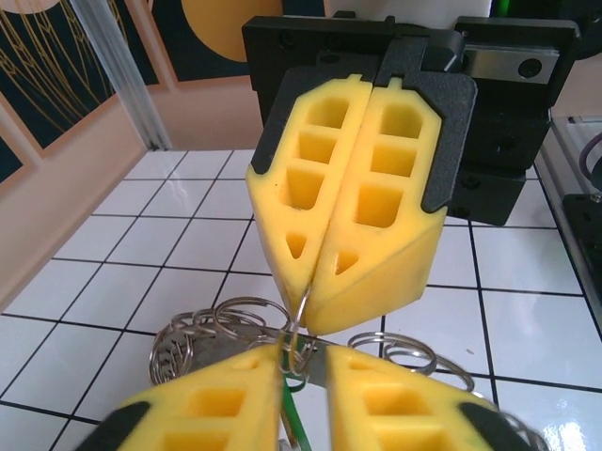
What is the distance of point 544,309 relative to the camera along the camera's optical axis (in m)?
0.373

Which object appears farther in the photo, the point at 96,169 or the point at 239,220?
the point at 96,169

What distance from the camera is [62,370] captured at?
41.5 cm

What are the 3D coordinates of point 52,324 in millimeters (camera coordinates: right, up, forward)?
(-313, -123, 467)

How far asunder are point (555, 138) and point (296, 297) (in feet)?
2.145

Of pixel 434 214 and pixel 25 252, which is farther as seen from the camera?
pixel 25 252

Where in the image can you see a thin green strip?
[293, 425]

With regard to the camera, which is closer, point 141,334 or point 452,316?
point 452,316

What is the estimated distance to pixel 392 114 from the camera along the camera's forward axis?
0.321 feet

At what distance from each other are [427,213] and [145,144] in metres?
0.840

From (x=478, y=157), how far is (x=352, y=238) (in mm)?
74

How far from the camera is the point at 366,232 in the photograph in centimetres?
8.5

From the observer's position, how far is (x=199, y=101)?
752 mm

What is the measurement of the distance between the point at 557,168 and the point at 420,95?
54.5 centimetres

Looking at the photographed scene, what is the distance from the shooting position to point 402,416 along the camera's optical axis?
0.200 ft

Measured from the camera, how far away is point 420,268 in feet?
0.301

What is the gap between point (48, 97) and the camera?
59.7 centimetres

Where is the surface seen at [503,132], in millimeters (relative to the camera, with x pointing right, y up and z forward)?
(67, 31, 121)
